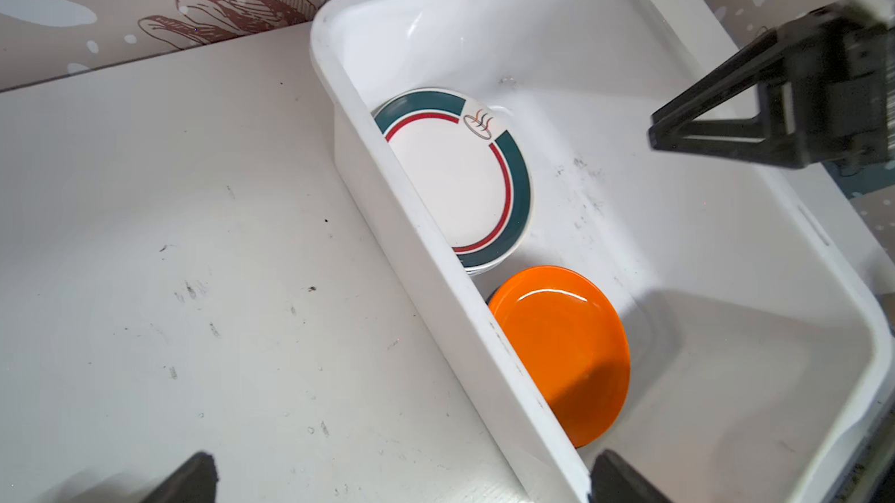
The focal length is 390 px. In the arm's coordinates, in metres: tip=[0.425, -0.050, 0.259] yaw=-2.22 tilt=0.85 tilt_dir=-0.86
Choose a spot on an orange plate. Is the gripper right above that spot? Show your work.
Orange plate: at (555, 315)
Where the gripper would land: (328, 426)
Error right in the image ≈ 0.215 m
Error up in the image ≈ 0.092 m
Image right, in the arm's axes = (cos(yaw), sin(yaw)) = (cos(-2.22), sin(-2.22)) = (-0.605, -0.797)
Image up, in the arm's axes = (-sin(yaw), cos(yaw)) = (0.797, -0.605)
Move = error right * image right + error up * image up = 0.215 * (-0.605, -0.797) + 0.092 * (0.797, -0.605) = (-0.057, -0.227) m
New position = tip + move = (0.425, -0.050) + (-0.057, -0.227) = (0.368, -0.277) m
Length of the move = sqrt((-0.057)^2 + (-0.227)^2) = 0.234 m
Lined up (within 0.02 m)? 0.234 >= 0.02, so no
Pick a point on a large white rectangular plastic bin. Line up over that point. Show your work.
Large white rectangular plastic bin: at (760, 344)
Where the gripper would land: (328, 426)
Error right in the image ≈ 0.396 m
Error up in the image ≈ 0.064 m
Image right, in the arm's axes = (cos(yaw), sin(yaw)) = (cos(-2.22), sin(-2.22)) = (-0.605, -0.797)
Image up, in the arm's axes = (-sin(yaw), cos(yaw)) = (0.797, -0.605)
Move = error right * image right + error up * image up = 0.396 * (-0.605, -0.797) + 0.064 * (0.797, -0.605) = (-0.189, -0.354) m
New position = tip + move = (0.425, -0.050) + (-0.189, -0.354) = (0.236, -0.404) m
Length of the move = sqrt((-0.189)^2 + (-0.354)^2) = 0.401 m
Lined up already (within 0.02 m)? 0.401 >= 0.02, so no
